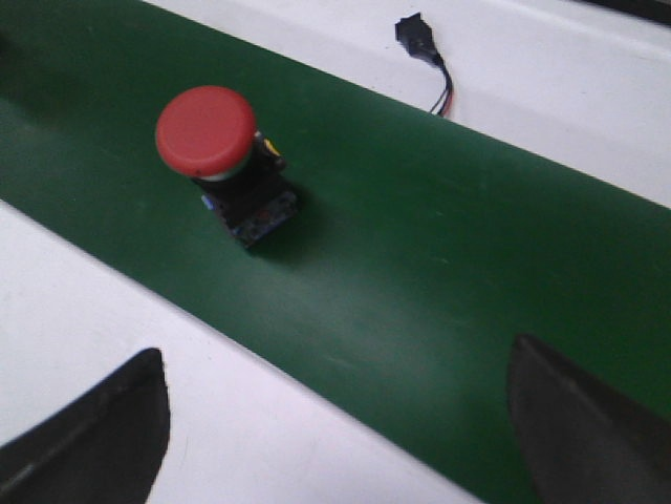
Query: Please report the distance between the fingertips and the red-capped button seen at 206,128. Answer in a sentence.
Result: The gap from the gripper tips to the red-capped button seen at 206,128 is around 108 millimeters.
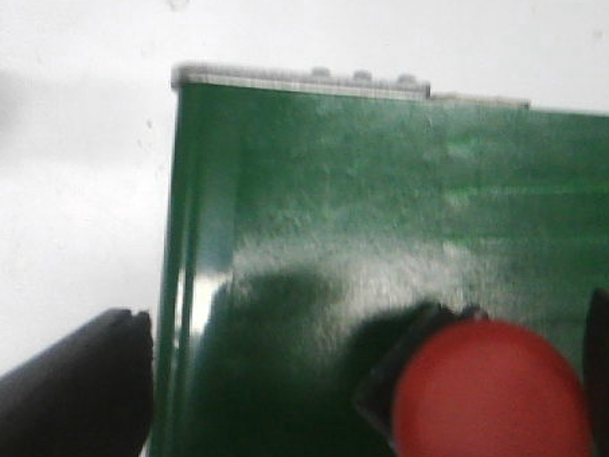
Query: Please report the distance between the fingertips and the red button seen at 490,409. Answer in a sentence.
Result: The gap from the gripper tips to the red button seen at 490,409 is around 22 millimeters.
